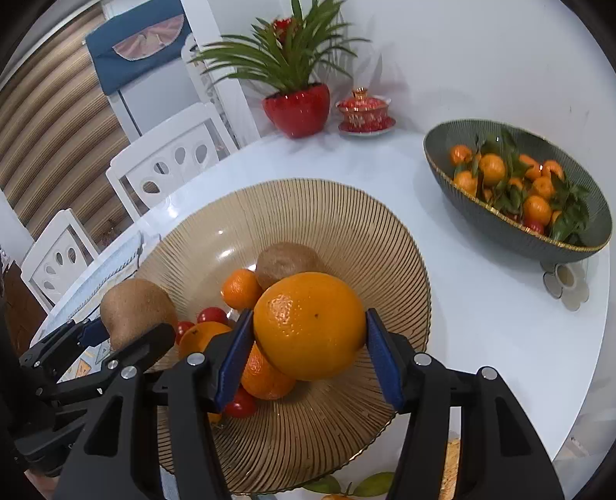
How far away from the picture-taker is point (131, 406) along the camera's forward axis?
0.04 metres

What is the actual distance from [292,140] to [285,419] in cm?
54.1

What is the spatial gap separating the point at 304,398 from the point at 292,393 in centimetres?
1.1

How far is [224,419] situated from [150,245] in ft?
1.11

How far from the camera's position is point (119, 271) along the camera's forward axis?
328 millimetres

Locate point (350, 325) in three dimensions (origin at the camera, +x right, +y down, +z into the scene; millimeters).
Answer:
(19, 33, 101)

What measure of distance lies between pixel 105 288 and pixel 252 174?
14.00 inches

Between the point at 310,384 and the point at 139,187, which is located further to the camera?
the point at 139,187

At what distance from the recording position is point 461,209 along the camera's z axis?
193 millimetres

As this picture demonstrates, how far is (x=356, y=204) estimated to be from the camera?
201 millimetres

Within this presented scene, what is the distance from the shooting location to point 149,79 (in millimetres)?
657

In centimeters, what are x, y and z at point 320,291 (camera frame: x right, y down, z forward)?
(0.6, 1.9, 10.5)

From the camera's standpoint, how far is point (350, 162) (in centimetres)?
38.3

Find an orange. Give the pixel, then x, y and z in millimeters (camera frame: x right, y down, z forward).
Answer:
(310, 323), at (1, 31, 96)

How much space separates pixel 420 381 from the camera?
64 mm

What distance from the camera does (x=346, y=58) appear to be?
41.2 cm

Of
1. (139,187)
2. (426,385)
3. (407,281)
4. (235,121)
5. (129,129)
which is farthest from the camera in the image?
(129,129)

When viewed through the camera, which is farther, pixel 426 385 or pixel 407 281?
pixel 407 281
